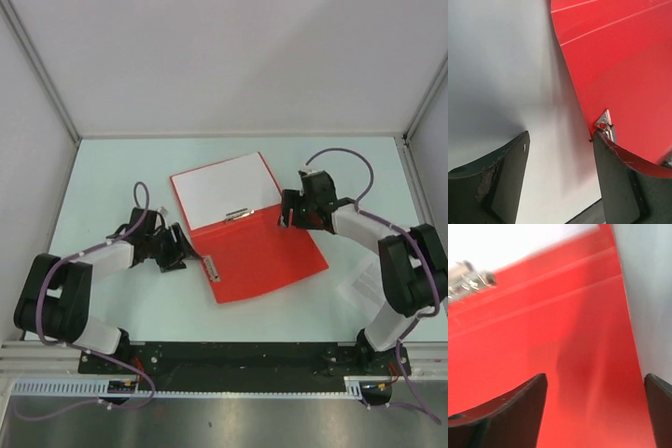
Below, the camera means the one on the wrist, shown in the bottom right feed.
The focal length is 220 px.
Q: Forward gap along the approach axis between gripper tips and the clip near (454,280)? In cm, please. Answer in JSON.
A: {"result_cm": 10.8}
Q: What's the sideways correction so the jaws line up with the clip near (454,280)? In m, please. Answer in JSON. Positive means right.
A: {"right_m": -0.136}
